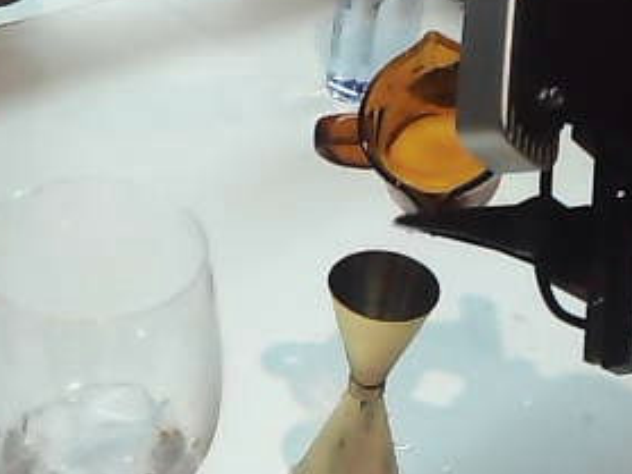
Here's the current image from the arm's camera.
Report the depth value at the spot at pixel [603, 241]. Answer in centimeters. From the lens, the spot at pixel [603, 241] is about 36.6cm away.
Report the depth value at the spot at pixel [112, 418]. Answer in centimeters. From the lens, the spot at pixel [112, 418] is about 26.9cm away.
Report the depth value at the spot at pixel [601, 422]. Answer in centimeters. From the lens, the spot at pixel [601, 422] is about 52.7cm away.
Report the depth value at the spot at pixel [603, 223]. Answer in centimeters. From the lens, the spot at pixel [603, 223] is about 36.7cm away.
Report the depth value at the spot at pixel [168, 12]. Answer in centimeters. From the lens, the spot at pixel [168, 12] is about 85.7cm away.
